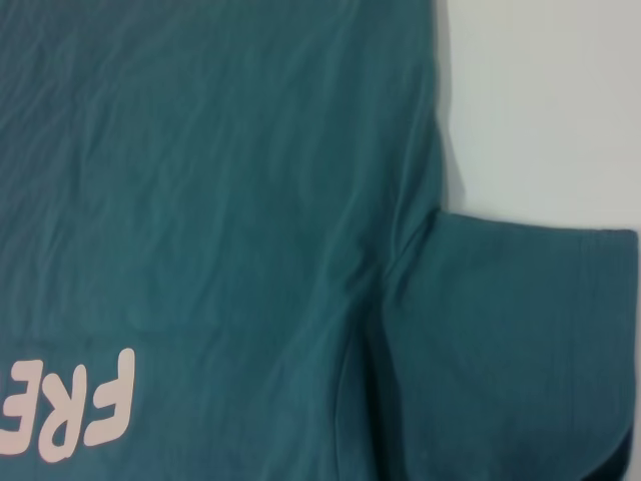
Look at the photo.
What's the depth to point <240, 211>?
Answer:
0.33 meters
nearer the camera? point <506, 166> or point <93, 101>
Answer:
Point <506, 166>
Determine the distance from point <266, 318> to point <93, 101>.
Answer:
0.26 meters
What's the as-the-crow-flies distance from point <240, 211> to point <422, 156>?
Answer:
0.11 meters
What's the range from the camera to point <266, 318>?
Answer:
0.29 meters
